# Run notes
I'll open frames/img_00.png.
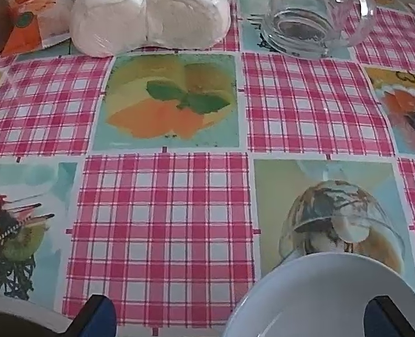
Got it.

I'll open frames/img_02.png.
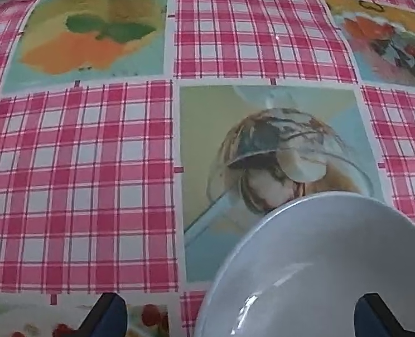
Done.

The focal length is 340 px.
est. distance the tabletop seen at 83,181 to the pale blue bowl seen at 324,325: 0.14 m.
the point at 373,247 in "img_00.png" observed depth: 0.21 m.
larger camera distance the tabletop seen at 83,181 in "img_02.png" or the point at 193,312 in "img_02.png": The tabletop seen at 83,181 in "img_02.png".
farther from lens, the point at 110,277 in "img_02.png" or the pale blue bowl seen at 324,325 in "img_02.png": The point at 110,277 in "img_02.png".
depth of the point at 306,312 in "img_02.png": 0.13 m.
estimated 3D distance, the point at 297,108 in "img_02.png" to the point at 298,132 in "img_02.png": 0.02 m.
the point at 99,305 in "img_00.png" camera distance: 0.10 m.
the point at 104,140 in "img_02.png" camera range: 0.19 m.
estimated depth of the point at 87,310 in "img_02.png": 0.14 m.
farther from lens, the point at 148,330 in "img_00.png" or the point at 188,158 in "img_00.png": The point at 188,158 in "img_00.png".
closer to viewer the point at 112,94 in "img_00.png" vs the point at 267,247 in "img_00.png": The point at 267,247 in "img_00.png".
